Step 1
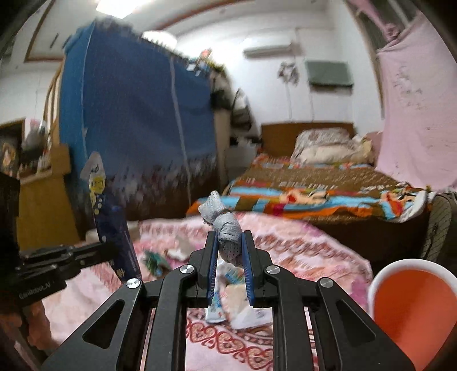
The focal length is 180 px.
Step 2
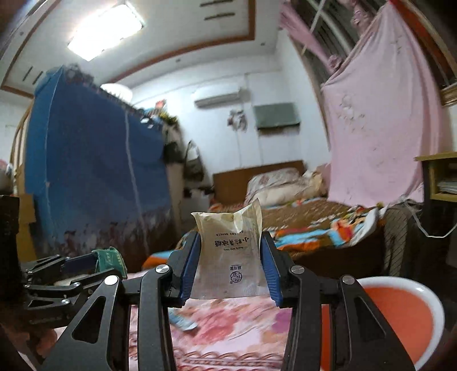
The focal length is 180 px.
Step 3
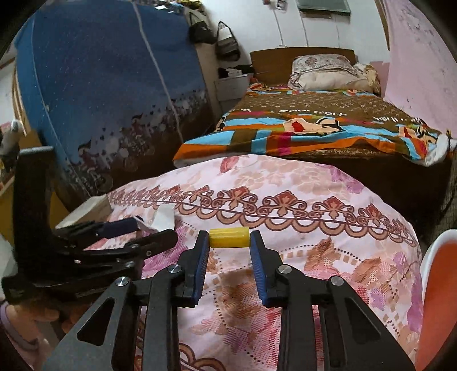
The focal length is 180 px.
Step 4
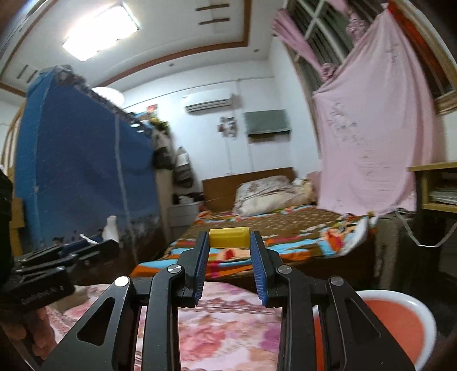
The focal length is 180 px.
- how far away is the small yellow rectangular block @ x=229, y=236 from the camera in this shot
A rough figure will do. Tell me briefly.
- 12 cm from the camera.
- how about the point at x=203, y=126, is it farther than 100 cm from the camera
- yes
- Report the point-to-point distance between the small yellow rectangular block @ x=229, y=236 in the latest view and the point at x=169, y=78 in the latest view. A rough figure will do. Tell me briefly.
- Roughly 358 cm in a straight line.
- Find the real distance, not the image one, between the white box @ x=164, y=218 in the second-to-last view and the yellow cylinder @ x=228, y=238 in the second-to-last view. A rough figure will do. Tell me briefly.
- Looks like 9 cm.
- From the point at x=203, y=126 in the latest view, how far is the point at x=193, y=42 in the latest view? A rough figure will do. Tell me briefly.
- approx 159 cm
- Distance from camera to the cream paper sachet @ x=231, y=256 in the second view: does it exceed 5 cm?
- yes
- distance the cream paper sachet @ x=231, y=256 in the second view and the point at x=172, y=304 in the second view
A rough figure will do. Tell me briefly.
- Around 6 cm, point to point.
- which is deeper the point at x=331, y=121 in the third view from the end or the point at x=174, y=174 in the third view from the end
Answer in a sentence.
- The point at x=174, y=174 in the third view from the end is farther.
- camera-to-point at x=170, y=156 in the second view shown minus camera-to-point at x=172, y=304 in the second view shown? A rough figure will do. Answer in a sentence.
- The gap is 195 cm.
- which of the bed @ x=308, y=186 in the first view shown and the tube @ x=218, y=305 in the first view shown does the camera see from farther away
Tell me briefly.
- the bed
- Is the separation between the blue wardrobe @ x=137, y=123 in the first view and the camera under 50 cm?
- no
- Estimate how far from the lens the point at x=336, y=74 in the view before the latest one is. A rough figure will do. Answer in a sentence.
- I'd estimate 121 cm.
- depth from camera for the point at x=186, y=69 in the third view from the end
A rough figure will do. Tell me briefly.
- 273 cm, roughly.
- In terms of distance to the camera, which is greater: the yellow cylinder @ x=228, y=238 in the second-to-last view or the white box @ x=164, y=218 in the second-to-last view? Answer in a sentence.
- The white box is the farther one.
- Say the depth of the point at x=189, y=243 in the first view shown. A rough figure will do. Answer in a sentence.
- The depth is 29 cm.
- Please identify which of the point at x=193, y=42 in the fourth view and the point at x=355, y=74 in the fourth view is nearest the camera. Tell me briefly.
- the point at x=355, y=74 in the fourth view
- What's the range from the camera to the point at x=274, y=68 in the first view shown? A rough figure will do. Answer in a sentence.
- It's about 213 cm away.
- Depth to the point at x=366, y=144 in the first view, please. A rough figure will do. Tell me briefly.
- Approximately 153 cm.
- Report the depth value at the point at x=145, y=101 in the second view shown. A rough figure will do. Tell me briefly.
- Maybe 286 cm.
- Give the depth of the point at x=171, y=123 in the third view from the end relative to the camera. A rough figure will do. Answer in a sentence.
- That's 263 cm.
